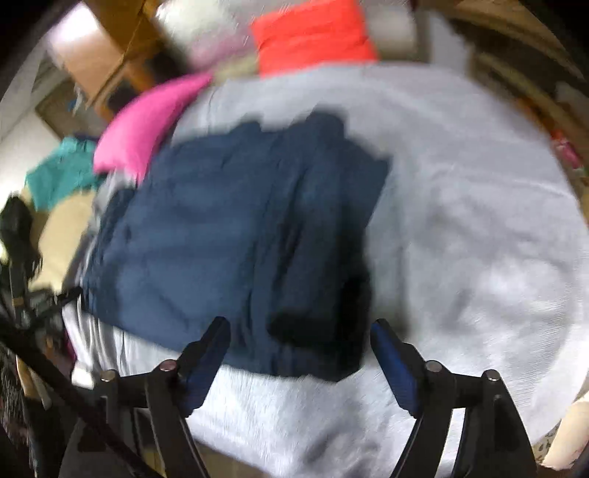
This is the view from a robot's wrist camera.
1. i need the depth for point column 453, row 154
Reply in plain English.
The distance between the lens and point column 453, row 154 is 20.1 cm.
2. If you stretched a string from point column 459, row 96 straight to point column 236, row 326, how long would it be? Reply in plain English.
distance from point column 459, row 96 to point column 236, row 326 is roughly 47.3 cm
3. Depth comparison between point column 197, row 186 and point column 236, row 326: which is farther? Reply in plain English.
Of point column 197, row 186 and point column 236, row 326, the one farther from the camera is point column 197, row 186.
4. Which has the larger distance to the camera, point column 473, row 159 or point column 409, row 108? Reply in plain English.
Out of point column 473, row 159 and point column 409, row 108, the one further from the camera is point column 409, row 108.
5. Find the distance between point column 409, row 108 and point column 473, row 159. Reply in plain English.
A string stretched from point column 409, row 108 to point column 473, row 159 would measure 13.9 cm.
